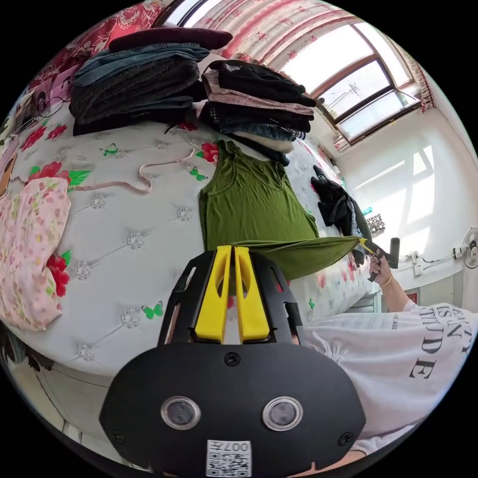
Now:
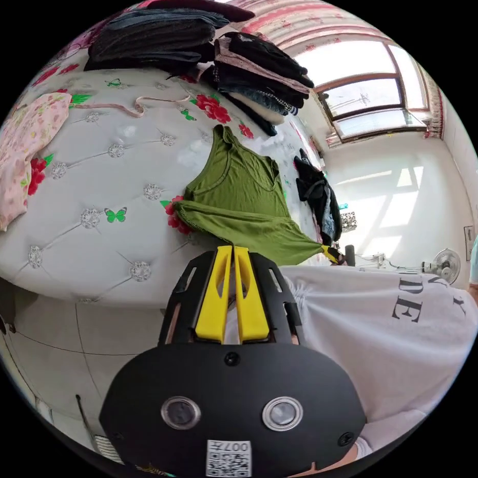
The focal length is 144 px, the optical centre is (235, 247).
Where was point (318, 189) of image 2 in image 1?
[341, 207]
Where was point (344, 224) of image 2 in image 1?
[372, 229]
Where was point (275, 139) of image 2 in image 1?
[289, 168]
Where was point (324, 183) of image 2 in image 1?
[345, 198]
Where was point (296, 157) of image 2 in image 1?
[313, 178]
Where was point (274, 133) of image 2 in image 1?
[287, 162]
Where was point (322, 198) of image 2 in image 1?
[347, 216]
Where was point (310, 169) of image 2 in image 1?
[329, 188]
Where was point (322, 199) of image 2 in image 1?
[347, 216]
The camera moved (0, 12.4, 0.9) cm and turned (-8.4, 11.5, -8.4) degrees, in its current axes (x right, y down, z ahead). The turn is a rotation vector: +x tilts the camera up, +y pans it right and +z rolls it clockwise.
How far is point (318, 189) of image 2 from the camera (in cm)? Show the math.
Match in image 1: (341, 207)
Lens distortion: too large to triangulate
Depth ~ 92.9 cm
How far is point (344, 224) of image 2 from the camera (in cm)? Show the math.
Match in image 1: (372, 229)
Lens distortion: too large to triangulate
Depth ~ 193.9 cm
